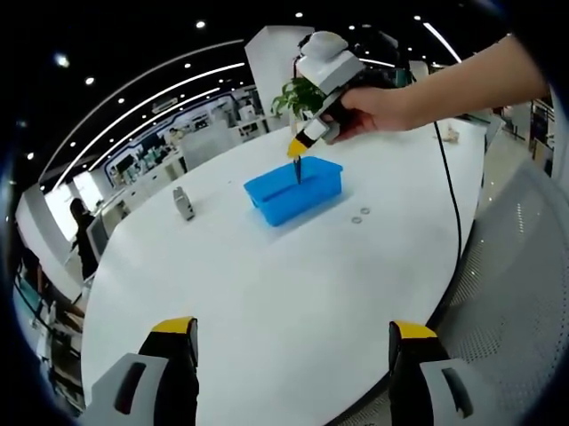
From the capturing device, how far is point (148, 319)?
224mm

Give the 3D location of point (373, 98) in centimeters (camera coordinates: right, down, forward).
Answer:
(8.9, -14.8, 15.9)

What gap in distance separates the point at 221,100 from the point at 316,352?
18.557ft

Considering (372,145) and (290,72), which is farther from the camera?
(290,72)

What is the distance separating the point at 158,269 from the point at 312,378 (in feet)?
1.189

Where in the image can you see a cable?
(449,177)

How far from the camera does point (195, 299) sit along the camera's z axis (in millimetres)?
241

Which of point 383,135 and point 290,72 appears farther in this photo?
point 290,72

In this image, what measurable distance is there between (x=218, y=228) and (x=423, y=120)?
39.7cm

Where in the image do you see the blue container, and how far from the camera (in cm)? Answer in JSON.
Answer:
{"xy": [307, 191], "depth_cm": 31.7}

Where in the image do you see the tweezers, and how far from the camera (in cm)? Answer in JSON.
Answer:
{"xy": [298, 169], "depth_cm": 31.1}

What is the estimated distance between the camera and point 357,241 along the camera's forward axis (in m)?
0.254

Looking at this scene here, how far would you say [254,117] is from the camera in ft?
8.820

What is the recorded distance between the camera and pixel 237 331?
193 mm

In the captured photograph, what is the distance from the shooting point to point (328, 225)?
0.295 m

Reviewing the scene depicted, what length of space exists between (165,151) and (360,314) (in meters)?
5.359

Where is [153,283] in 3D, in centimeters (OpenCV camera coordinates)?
(-28.5, 10.9, 28.9)

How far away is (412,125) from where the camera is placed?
16.3 cm

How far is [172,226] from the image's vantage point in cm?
44.7

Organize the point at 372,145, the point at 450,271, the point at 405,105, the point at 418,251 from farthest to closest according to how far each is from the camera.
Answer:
the point at 372,145 → the point at 418,251 → the point at 450,271 → the point at 405,105
